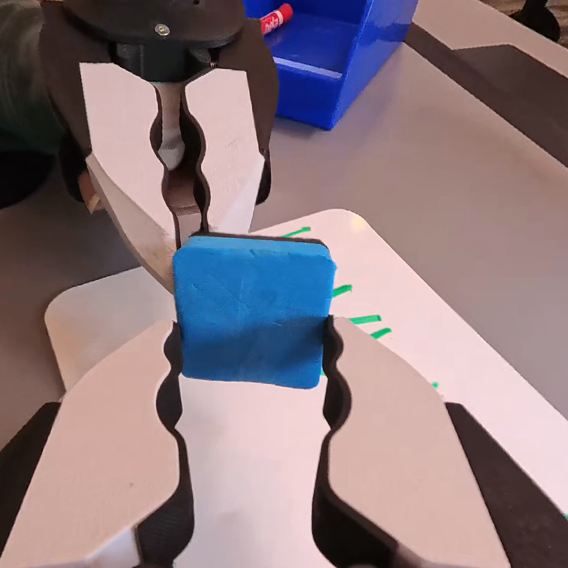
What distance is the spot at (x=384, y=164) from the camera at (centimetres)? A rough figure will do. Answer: 39
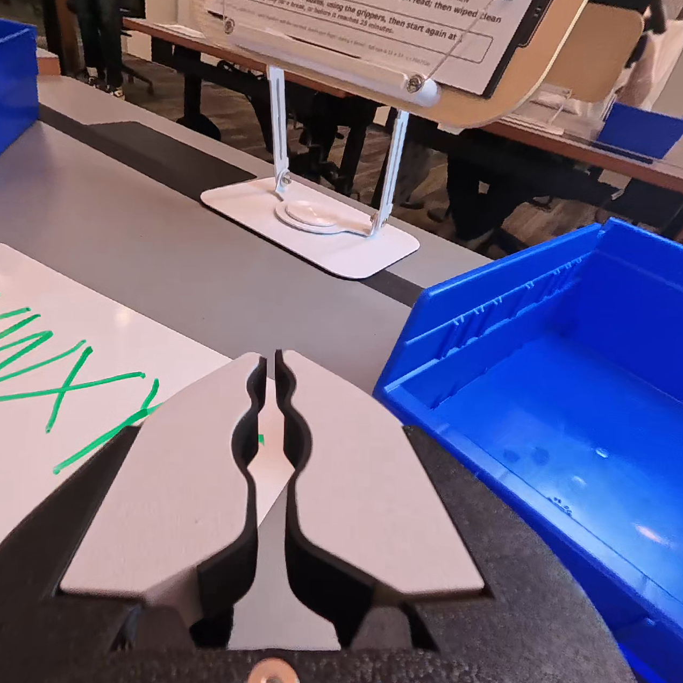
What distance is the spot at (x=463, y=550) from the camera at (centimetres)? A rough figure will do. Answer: 7
